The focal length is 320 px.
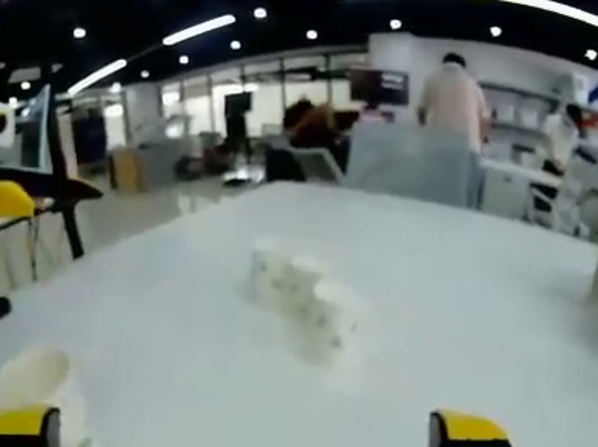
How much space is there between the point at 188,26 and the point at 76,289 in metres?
4.945

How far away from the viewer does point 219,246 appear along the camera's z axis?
0.659 metres

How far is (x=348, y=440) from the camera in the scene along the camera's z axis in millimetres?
235

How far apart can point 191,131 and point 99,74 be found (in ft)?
6.945

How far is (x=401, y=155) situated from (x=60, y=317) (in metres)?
1.065

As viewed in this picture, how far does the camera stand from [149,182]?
492.1 cm

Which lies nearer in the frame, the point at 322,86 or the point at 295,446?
the point at 295,446

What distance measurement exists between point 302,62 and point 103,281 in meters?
5.688

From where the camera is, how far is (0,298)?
386 millimetres

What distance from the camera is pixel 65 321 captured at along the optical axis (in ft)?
1.234

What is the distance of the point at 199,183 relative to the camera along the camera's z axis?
5288mm

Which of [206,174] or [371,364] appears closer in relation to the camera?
[371,364]

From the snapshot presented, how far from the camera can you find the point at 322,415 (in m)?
0.262

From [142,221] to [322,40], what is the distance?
13.550ft

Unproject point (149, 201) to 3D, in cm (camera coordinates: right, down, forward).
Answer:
(-213.2, -35.9, 438.9)

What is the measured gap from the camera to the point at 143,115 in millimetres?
5429

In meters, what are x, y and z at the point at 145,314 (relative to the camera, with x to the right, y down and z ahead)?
(-0.216, 0.126, 0.412)

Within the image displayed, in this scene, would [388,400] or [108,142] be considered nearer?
[388,400]

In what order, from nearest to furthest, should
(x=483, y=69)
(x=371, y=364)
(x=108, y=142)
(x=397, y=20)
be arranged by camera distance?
(x=371, y=364)
(x=483, y=69)
(x=397, y=20)
(x=108, y=142)

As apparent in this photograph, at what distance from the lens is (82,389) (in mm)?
259

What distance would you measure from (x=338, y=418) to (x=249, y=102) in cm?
485.7

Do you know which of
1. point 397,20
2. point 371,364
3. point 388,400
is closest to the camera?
point 388,400

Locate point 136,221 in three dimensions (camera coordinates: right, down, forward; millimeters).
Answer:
(-1922, -59, 3557)
